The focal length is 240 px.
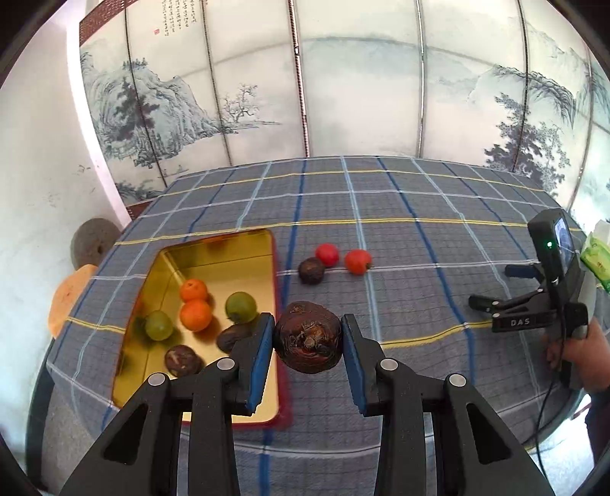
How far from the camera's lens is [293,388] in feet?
0.650

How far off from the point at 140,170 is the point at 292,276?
4.983 feet

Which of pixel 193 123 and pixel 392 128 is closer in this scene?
pixel 392 128

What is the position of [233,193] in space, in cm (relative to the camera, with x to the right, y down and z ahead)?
(-16.8, -15.1, 51.4)

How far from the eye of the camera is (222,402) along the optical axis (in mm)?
59

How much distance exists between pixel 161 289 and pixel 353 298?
0.265 meters

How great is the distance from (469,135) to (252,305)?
106.7cm

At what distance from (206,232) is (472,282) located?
17.47 inches

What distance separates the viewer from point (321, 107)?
2.614 ft

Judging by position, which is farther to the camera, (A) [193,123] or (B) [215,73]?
(A) [193,123]

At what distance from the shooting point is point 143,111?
2.997ft

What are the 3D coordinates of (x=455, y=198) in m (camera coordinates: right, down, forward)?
(0.326, -0.128, 0.423)

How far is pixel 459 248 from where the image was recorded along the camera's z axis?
31.2cm

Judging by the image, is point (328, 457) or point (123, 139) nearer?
point (328, 457)

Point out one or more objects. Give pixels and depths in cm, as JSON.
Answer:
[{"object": "dark wrinkled fruit", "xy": [312, 270], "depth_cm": 28.2}, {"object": "dark brown fruit", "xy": [308, 338], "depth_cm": 10.1}, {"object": "gold tin", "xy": [214, 263], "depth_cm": 33.6}, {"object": "painted folding screen", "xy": [343, 95], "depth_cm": 75.2}, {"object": "table", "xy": [419, 214], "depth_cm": 38.6}]

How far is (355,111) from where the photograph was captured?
2.606ft

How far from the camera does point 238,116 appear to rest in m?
0.954

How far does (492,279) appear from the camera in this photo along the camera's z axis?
0.259 meters
